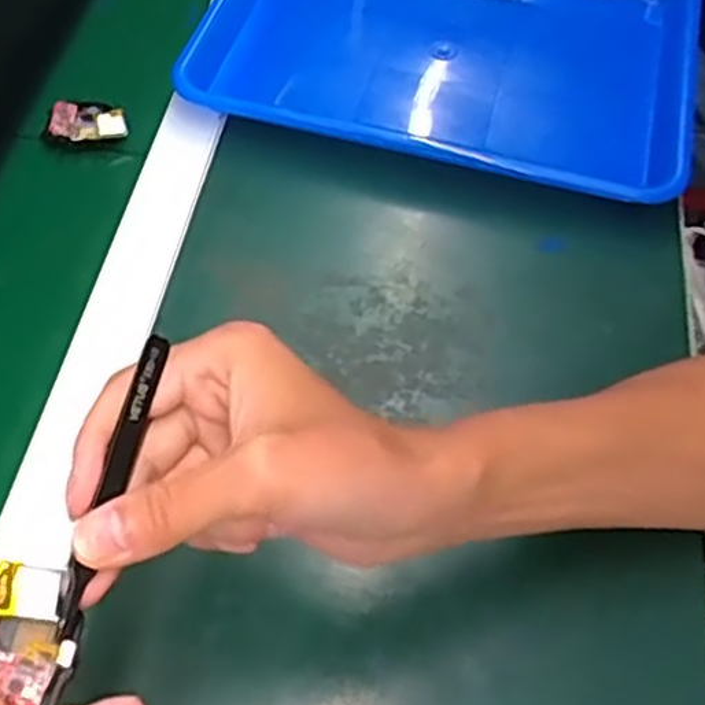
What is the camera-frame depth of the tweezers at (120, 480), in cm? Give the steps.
Edge pixels: (161, 335), (65, 625)
True size across the line of sight ≈ 10.4 cm
Size in pixels = √((161 − 65)² + (625 − 335)²) = 305 px
Focal length ≈ 910 px
Distance = focal length × true size ÷ size in pixels = 910 × 10.4 ÷ 305 = 31.0 cm
